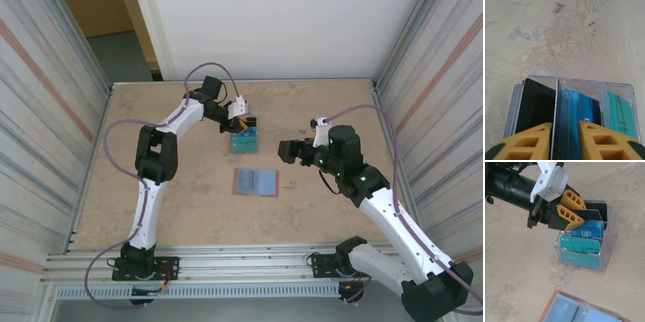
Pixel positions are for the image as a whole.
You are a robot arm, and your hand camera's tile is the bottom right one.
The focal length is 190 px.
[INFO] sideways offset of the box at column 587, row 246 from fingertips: right 4 cm
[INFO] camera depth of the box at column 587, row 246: 36 cm
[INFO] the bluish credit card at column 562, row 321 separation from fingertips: 27 cm
